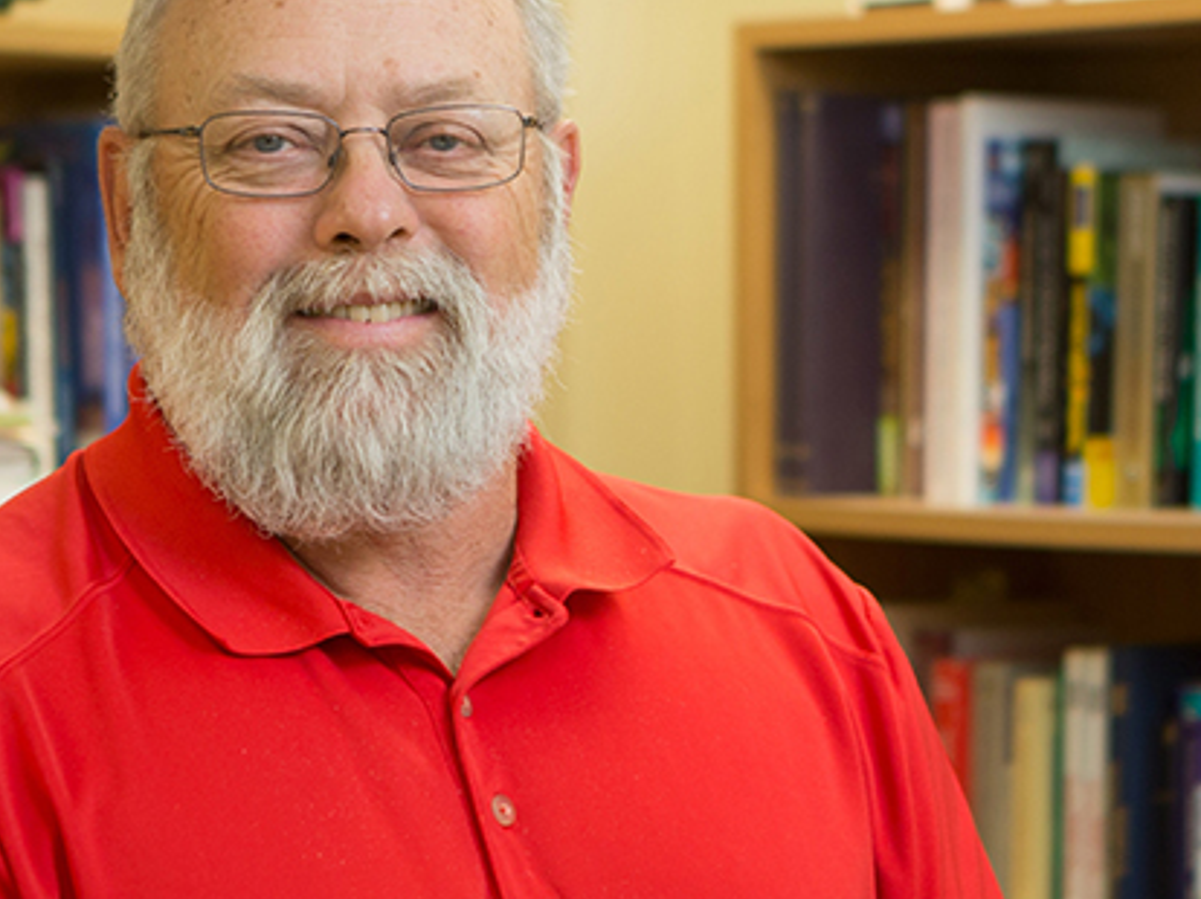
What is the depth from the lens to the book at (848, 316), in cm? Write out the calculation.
Edges: (841, 94), (838, 492)
Actual span across the line of sight ≈ 35.1 cm
Span in the image = √((841 − 838)² + (492 − 94)²) = 398 px
Focal length ≈ 2700 px
Depth = focal length × actual span ÷ span in the image = 2700 × 35.1 ÷ 398 = 238.1 cm
